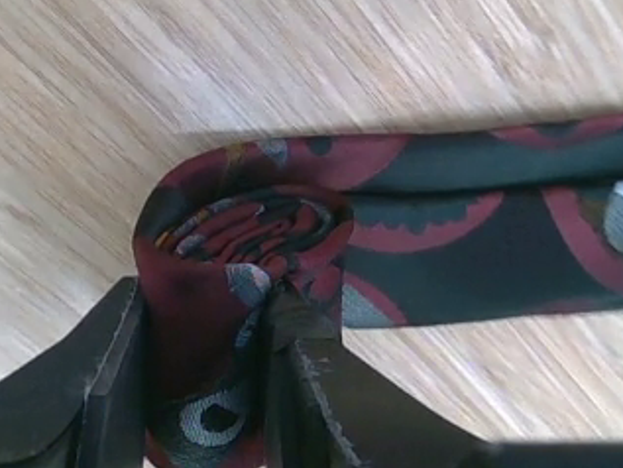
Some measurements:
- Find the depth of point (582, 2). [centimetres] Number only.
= 18.7
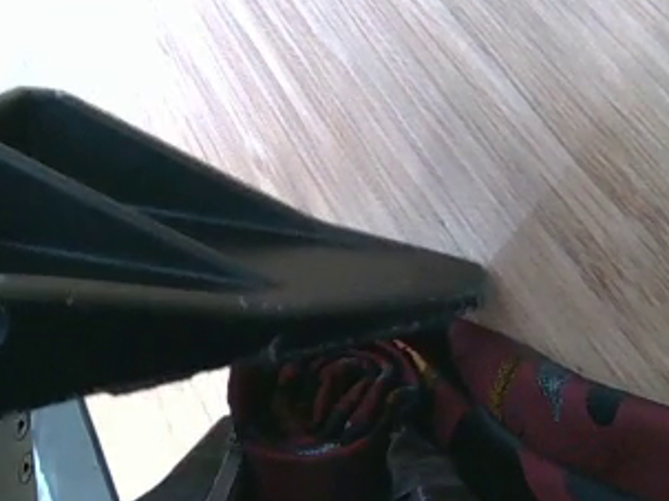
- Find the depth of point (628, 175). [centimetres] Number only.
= 11.4
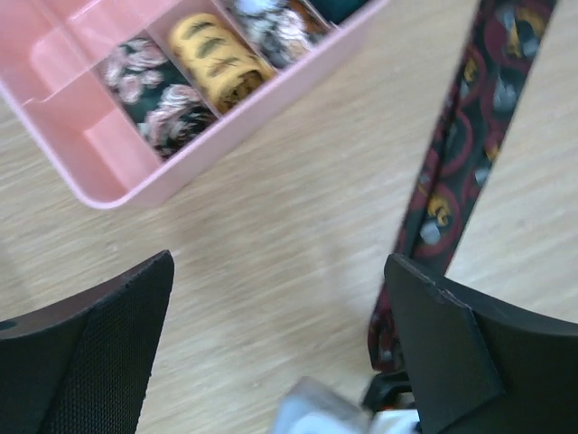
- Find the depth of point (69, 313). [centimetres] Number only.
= 8.1
